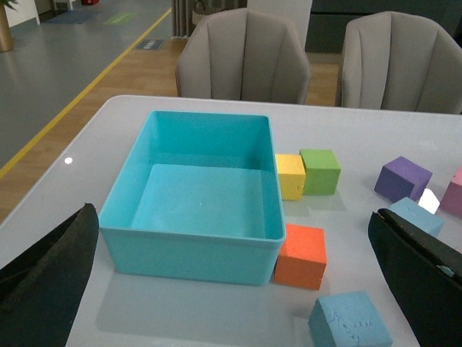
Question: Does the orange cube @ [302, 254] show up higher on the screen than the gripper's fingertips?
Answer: No.

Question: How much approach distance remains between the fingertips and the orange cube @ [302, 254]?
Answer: Close to 9.1 inches.

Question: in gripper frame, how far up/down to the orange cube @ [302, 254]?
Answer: It's 10.6 inches down in the gripper's frame.

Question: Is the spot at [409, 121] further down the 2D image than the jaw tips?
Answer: No.

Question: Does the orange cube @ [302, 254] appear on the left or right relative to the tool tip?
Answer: I'm going with right.

